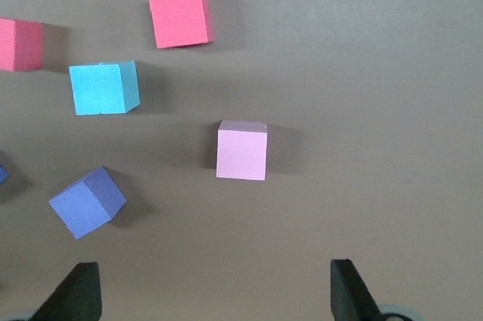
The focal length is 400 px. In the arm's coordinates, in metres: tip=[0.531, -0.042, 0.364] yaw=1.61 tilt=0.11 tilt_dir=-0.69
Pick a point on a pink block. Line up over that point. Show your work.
Pink block: at (182, 20)
Going straight down, the gripper lands at: (252, 113)
Error right in the image ~ -0.075 m
Error up in the image ~ 0.117 m
Image right, in the arm's axes = (cos(yaw), sin(yaw)) = (cos(1.61), sin(1.61)) = (-0.039, 0.999)
Image up, in the arm's axes = (-sin(yaw), cos(yaw)) = (-0.999, -0.039)
Move = error right * image right + error up * image up = -0.075 * (-0.039, 0.999) + 0.117 * (-0.999, -0.039) = (-0.114, -0.079) m
Goal = tip + move = (0.531, -0.042) + (-0.114, -0.079) = (0.417, -0.121) m
Length of the move = sqrt((-0.114)**2 + (-0.079)**2) = 0.139 m
Lined up before the move (within 0.02 m)? 0.139 >= 0.02, so no
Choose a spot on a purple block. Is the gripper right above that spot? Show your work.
Purple block: at (241, 139)
Going straight down, the gripper lands at: (252, 113)
Error right in the image ~ -0.010 m
Error up in the image ~ -0.021 m
Image right, in the arm's axes = (cos(yaw), sin(yaw)) = (cos(1.61), sin(1.61)) = (-0.039, 0.999)
Image up, in the arm's axes = (-sin(yaw), cos(yaw)) = (-0.999, -0.039)
Move = error right * image right + error up * image up = -0.010 * (-0.039, 0.999) + (-0.021) * (-0.999, -0.039) = (0.021, -0.009) m
Goal = tip + move = (0.531, -0.042) + (0.021, -0.009) = (0.552, -0.051) m
Length of the move = sqrt(0.021**2 + (-0.009)**2) = 0.023 m
Lined up (within 0.02 m)? 0.023 >= 0.02, so no
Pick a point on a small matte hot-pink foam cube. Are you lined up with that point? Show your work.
Small matte hot-pink foam cube: at (8, 45)
Going straight down, the gripper lands at: (252, 113)
Error right in the image ~ -0.286 m
Error up in the image ~ 0.092 m
Image right, in the arm's axes = (cos(yaw), sin(yaw)) = (cos(1.61), sin(1.61)) = (-0.039, 0.999)
Image up, in the arm's axes = (-sin(yaw), cos(yaw)) = (-0.999, -0.039)
Move = error right * image right + error up * image up = -0.286 * (-0.039, 0.999) + 0.092 * (-0.999, -0.039) = (-0.081, -0.289) m
Goal = tip + move = (0.531, -0.042) + (-0.081, -0.289) = (0.450, -0.331) m
Length of the move = sqrt((-0.081)**2 + (-0.289)**2) = 0.300 m
Lined up (within 0.02 m)? 0.300 >= 0.02, so no
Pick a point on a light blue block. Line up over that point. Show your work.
Light blue block: at (105, 86)
Going straight down, the gripper lands at: (252, 113)
Error right in the image ~ -0.171 m
Error up in the image ~ 0.043 m
Image right, in the arm's axes = (cos(yaw), sin(yaw)) = (cos(1.61), sin(1.61)) = (-0.039, 0.999)
Image up, in the arm's axes = (-sin(yaw), cos(yaw)) = (-0.999, -0.039)
Move = error right * image right + error up * image up = -0.171 * (-0.039, 0.999) + 0.043 * (-0.999, -0.039) = (-0.036, -0.173) m
Goal = tip + move = (0.531, -0.042) + (-0.036, -0.173) = (0.495, -0.215) m
Length of the move = sqrt((-0.036)**2 + (-0.173)**2) = 0.177 m
Lined up before the move (within 0.02 m)? 0.177 >= 0.02, so no
